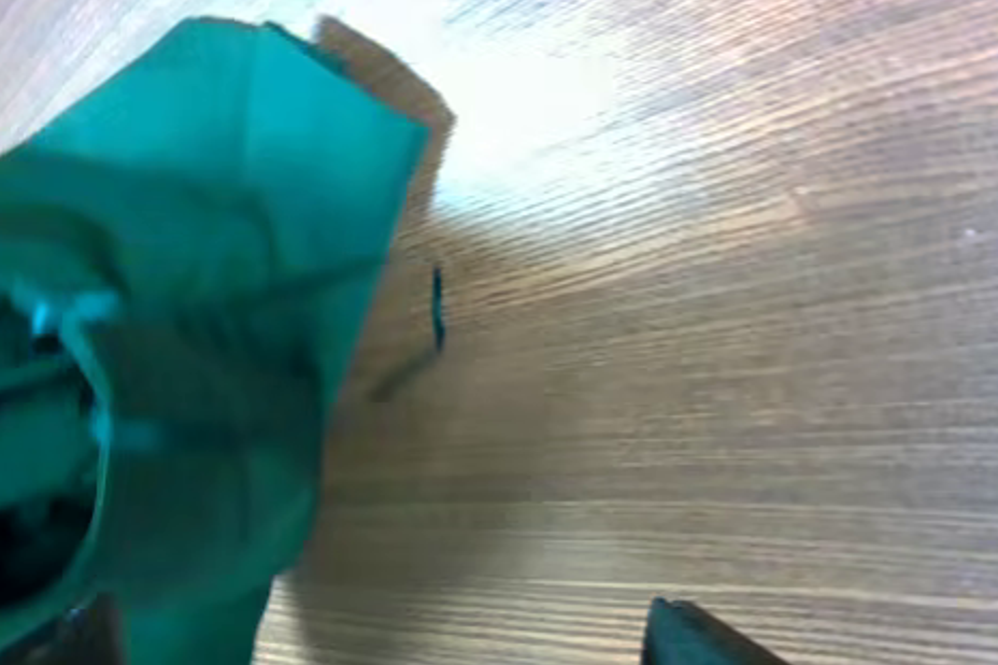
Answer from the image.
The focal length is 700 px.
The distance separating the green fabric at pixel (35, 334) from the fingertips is 18.8 centimeters.
